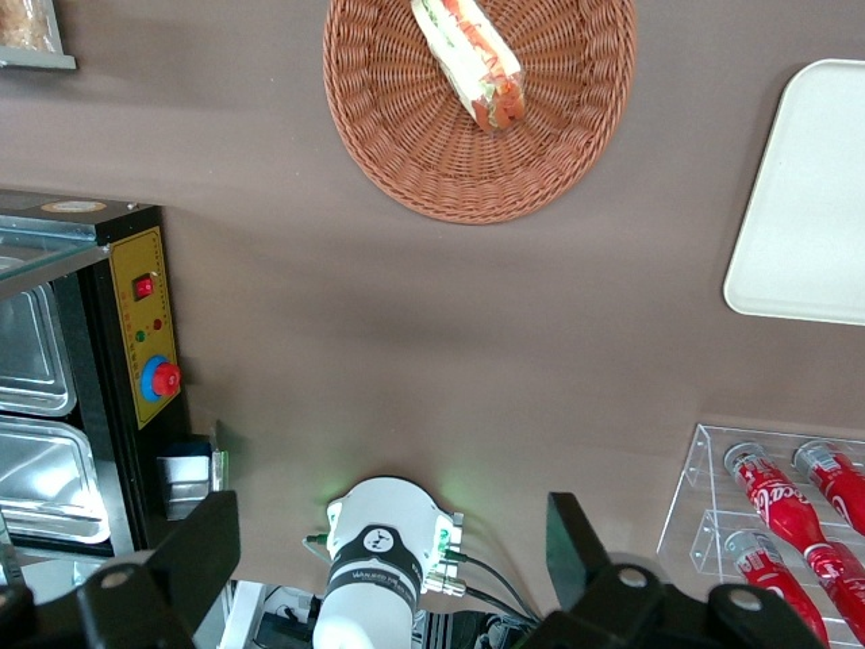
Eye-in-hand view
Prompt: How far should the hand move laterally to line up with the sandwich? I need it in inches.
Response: 1.6 inches right

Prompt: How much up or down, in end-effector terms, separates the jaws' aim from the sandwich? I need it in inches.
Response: 9.3 inches up

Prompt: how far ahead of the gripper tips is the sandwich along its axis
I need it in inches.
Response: 12.6 inches

